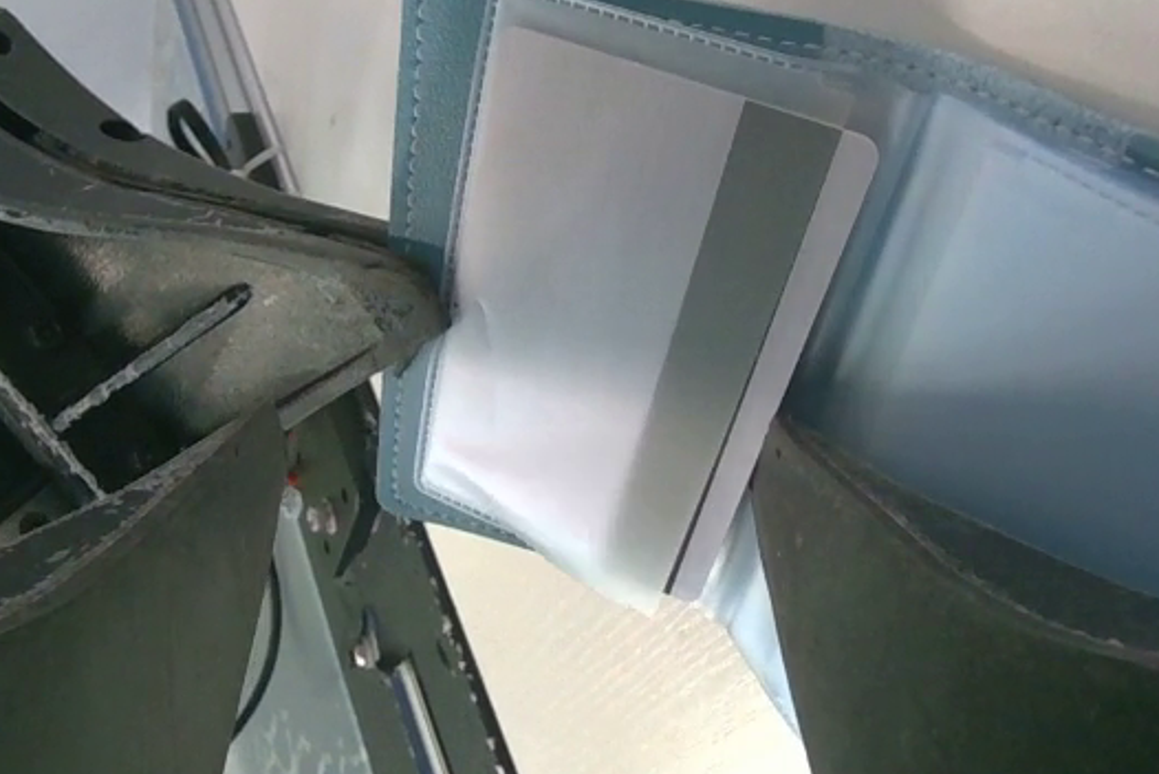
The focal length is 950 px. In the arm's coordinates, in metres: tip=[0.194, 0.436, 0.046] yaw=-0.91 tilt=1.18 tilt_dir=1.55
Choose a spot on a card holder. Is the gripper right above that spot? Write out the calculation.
Card holder: at (1131, 349)
Going straight down, the gripper lands at: (527, 432)
Offset right in the image ≈ 0.071 m
Offset up in the image ≈ 0.028 m
Image right, in the arm's axes = (cos(yaw), sin(yaw)) = (cos(-0.91), sin(-0.91)) = (0.614, -0.790)
Image up, in the arm's axes = (-sin(yaw), cos(yaw)) = (0.790, 0.614)
Move = offset right × image right + offset up × image up = 0.071 × (0.614, -0.790) + 0.028 × (0.790, 0.614) = (0.066, -0.039) m
Goal = tip + move = (0.194, 0.436) + (0.066, -0.039) = (0.260, 0.397) m
Distance to move = √(0.066² + (-0.039)²) = 0.077 m
Lined up (within 0.02 m)? 0.077 ≥ 0.02, so no
